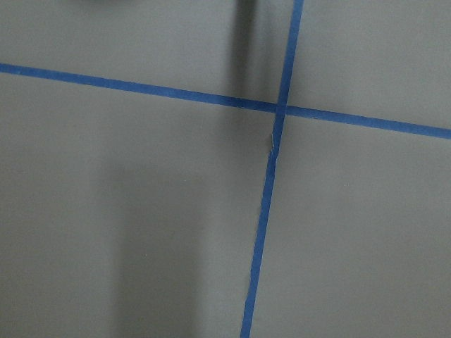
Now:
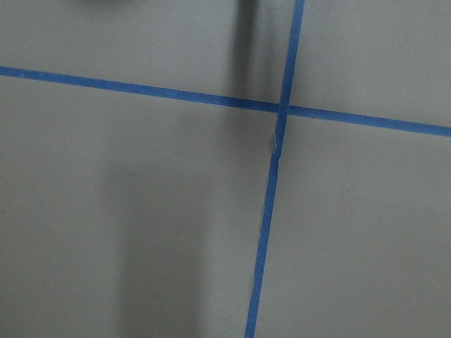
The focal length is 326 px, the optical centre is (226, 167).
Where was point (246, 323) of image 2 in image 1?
[242, 323]
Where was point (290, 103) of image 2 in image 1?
[288, 103]
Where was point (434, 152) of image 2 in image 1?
[431, 153]
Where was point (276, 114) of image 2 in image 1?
[274, 114]
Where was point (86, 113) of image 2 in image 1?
[83, 110]
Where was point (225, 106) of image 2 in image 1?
[222, 105]
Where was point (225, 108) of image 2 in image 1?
[222, 108]
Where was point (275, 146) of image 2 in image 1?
[273, 146]
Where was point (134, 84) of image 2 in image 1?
[131, 83]
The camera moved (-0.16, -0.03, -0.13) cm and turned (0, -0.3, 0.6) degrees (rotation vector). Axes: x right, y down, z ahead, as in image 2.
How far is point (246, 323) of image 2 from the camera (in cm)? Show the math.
In image 1: (242, 323)
Lens distortion: small
Corrected for the turn = (242, 323) rotated by (0, 0.3, -0.6) degrees = (245, 323)
Disparity in x = 245 − 246 = -1 px, too small to triangulate
Estimated depth ≈ 34.8 cm
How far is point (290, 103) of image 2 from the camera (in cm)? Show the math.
In image 1: (288, 103)
Lens distortion: small
Corrected for the turn = (288, 103) rotated by (0, 0.3, -0.6) degrees = (289, 102)
Disparity in x = 289 − 290 = -1 px, too small to triangulate
Estimated depth ≈ 34.2 cm
